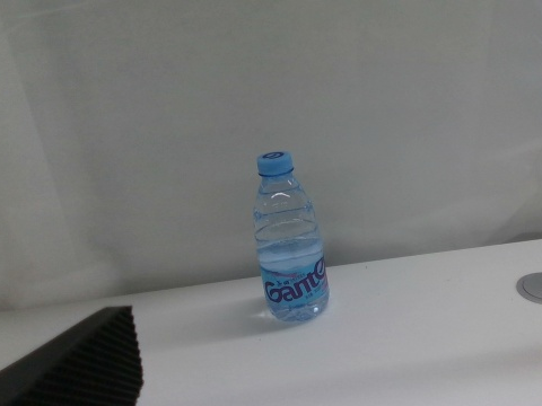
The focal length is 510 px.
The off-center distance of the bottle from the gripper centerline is 47 millimeters to the left.
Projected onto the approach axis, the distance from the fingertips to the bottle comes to 340 millimeters.
